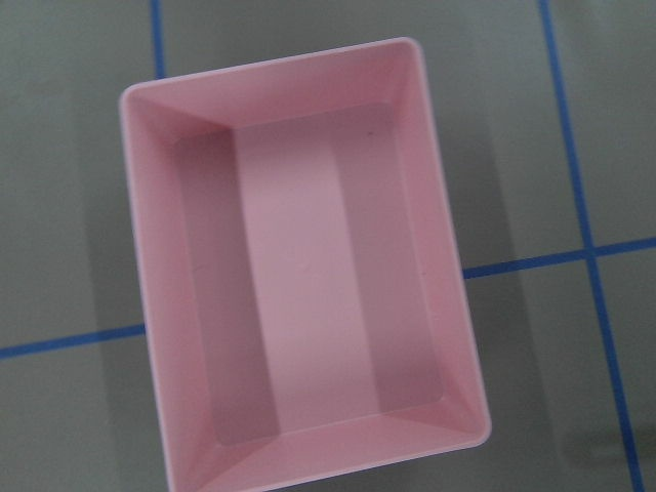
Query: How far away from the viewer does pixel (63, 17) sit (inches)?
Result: 19.2 in
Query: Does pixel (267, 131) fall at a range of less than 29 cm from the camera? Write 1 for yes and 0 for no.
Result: 0
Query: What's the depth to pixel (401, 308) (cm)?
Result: 46.0 cm
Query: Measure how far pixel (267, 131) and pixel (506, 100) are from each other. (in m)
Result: 0.244 m
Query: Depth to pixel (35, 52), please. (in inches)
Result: 19.0 in
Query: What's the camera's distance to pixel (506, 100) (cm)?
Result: 48.2 cm
